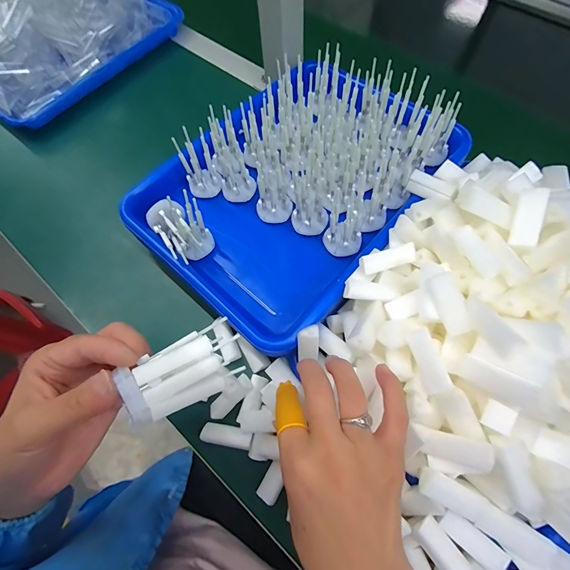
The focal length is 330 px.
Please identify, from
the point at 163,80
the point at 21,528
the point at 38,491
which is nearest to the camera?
the point at 38,491

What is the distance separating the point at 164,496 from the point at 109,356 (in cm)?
24.9

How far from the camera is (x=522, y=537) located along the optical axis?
226mm

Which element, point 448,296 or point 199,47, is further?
point 199,47

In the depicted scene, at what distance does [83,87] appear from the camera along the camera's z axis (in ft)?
1.631

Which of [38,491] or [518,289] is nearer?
[38,491]

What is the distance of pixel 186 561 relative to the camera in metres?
0.312

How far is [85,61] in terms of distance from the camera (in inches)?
19.35

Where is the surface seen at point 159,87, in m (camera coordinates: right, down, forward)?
(-0.212, -0.334, 0.554)

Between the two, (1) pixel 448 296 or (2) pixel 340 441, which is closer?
(2) pixel 340 441

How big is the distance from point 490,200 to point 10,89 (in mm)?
651

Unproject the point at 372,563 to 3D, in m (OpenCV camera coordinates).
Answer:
(0.048, 0.153, 0.181)

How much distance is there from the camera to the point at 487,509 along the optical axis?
0.235 metres

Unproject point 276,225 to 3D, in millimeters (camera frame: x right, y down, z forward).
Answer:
(-9, -65, 361)

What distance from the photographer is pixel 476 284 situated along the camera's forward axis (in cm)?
25.1

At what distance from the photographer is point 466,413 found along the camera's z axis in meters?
0.228

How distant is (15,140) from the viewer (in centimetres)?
51.8

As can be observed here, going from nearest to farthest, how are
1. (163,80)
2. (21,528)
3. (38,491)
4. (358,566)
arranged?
(358,566)
(38,491)
(21,528)
(163,80)

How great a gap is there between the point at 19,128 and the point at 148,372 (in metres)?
0.501

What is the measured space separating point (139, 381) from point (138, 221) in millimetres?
219

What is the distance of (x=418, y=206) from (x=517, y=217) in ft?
0.244

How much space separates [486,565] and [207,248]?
0.344m

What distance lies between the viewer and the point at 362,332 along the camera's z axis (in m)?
0.253
